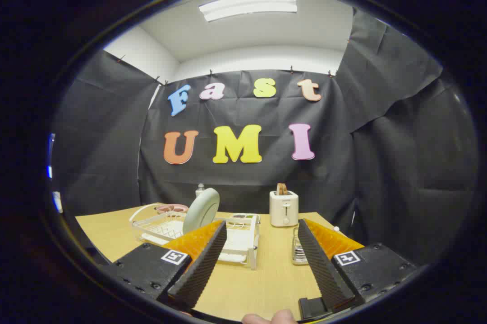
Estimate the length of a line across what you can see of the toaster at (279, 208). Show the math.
Actual size ~ 12.4 cm
Edges: (269, 208), (298, 208)
Apparent size = 298 - 269 = 29 px
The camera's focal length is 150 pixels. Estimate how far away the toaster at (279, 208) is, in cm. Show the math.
Distance = focal length * actual size / apparent size = 150 * 12.4 / 29 = 64.1 cm
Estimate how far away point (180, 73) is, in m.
1.122
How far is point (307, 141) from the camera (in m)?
1.037
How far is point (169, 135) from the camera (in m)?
0.965
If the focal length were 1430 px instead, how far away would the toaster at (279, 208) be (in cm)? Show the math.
Distance = focal length * actual size / apparent size = 1430 * 12.4 / 29 = 611.4 cm
